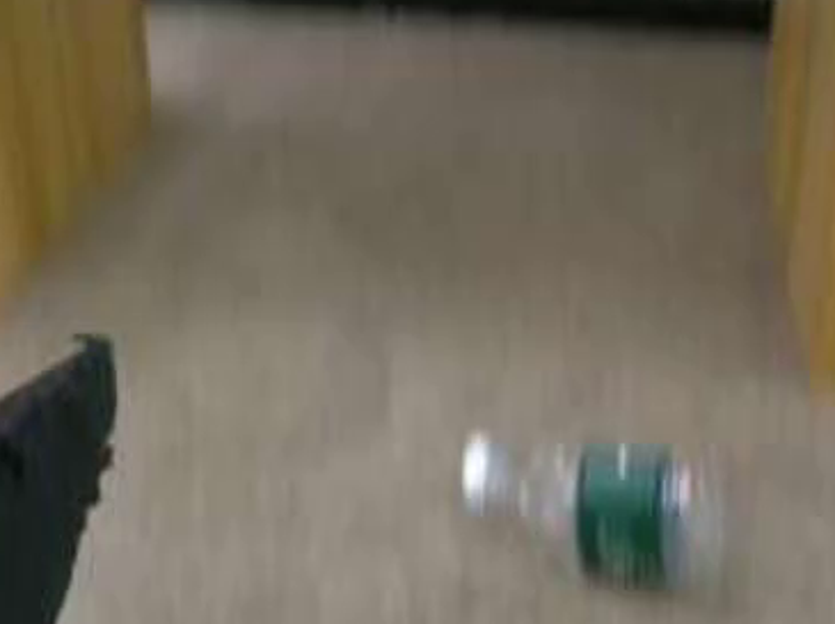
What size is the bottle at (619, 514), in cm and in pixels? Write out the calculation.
Actual size ≈ 15.9 cm
Opposite edges: (464, 503), (719, 522)
Size in the image = √((719 − 464)² + (522 − 503)²) = 256 px
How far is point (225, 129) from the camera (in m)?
1.101
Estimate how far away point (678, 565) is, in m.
0.629
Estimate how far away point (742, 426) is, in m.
0.755
